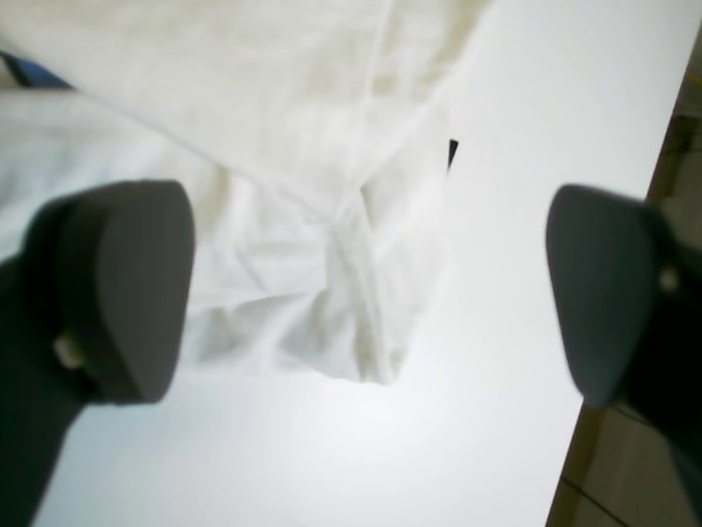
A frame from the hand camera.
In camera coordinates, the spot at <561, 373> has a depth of 0.33m.
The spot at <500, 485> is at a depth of 0.32m.
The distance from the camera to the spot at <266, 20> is 0.20m.
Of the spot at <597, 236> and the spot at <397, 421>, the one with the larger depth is the spot at <397, 421>.
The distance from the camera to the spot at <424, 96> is 0.23m.
